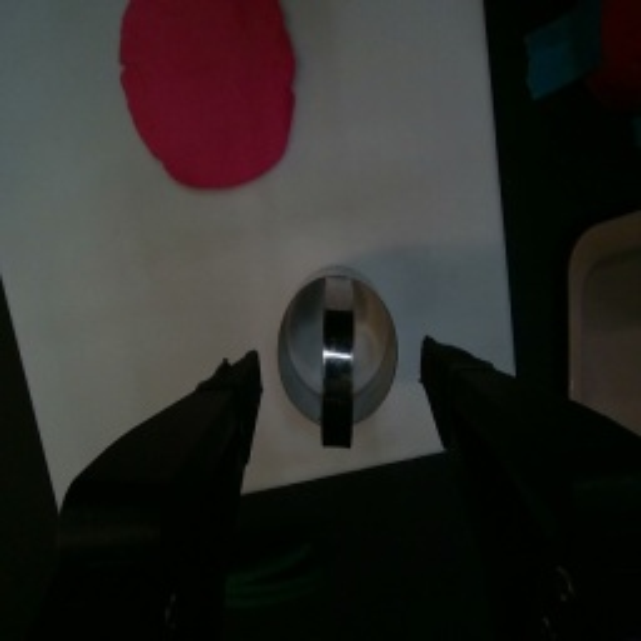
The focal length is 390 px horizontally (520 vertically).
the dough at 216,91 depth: 7.6 inches
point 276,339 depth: 8.4 inches
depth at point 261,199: 8.0 inches
